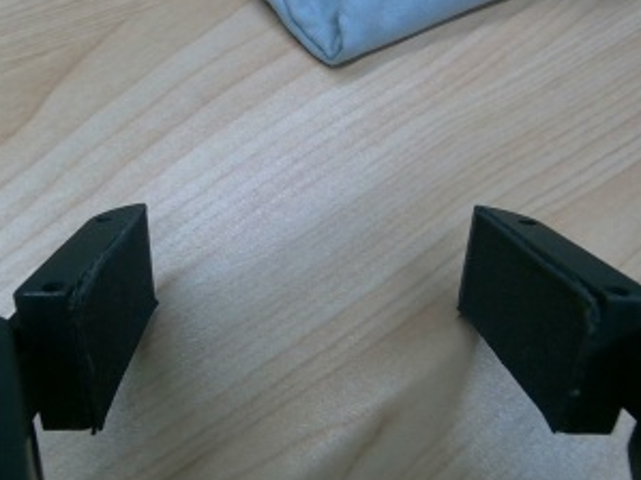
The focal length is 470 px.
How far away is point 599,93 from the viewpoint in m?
0.142

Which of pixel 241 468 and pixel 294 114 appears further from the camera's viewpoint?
pixel 294 114

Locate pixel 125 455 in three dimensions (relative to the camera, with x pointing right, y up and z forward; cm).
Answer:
(-3.7, -4.1, 8.6)

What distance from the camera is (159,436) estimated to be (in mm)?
88

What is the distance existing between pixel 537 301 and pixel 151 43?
4.92 inches

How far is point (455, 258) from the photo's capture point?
4.46 inches

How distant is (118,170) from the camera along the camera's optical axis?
115mm

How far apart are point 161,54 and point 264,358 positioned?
0.096 metres

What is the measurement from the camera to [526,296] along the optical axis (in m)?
0.077

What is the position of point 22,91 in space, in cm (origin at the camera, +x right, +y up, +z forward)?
(-8.5, 4.3, 12.3)

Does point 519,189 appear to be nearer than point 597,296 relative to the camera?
No

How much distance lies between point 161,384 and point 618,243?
0.364 ft

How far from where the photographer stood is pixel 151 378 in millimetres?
93

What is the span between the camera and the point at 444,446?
9.4cm

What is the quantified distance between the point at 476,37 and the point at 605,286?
0.108 meters

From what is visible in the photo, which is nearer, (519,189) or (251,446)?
(251,446)

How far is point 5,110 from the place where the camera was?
0.120 m

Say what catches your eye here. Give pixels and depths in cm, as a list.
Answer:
- cloth (374, 9): 13.8 cm
